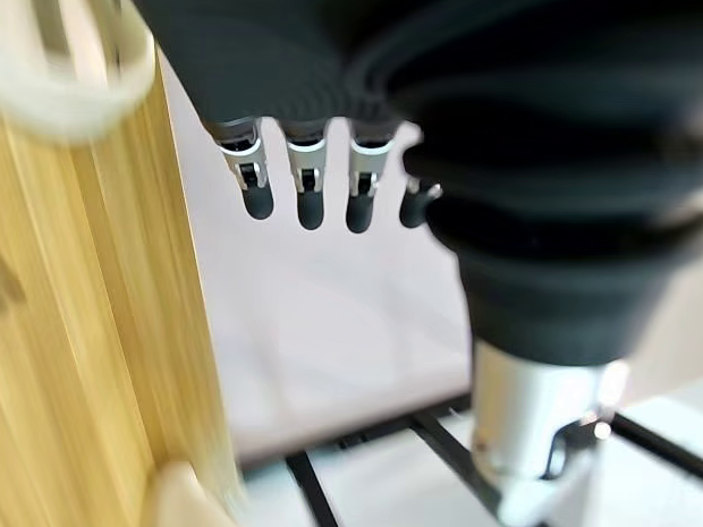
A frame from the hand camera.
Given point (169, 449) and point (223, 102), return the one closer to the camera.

Point (223, 102).

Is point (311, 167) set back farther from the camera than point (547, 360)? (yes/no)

Yes.

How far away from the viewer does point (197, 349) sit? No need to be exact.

265 mm.

